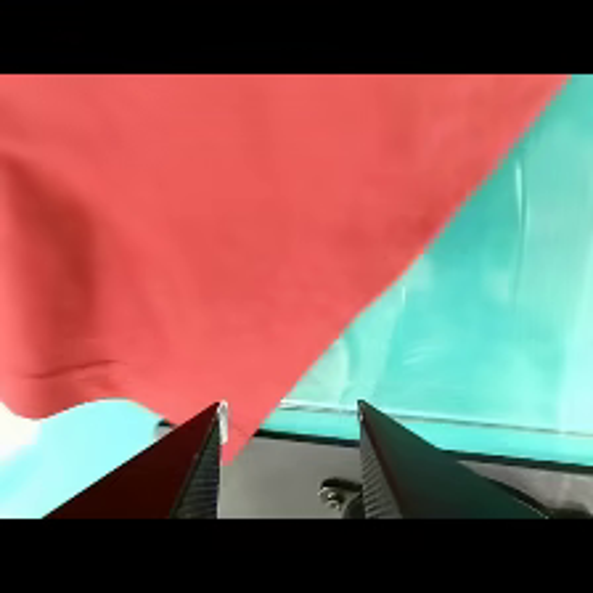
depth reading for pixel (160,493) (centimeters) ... 12
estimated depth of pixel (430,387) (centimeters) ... 27
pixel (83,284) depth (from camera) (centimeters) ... 27
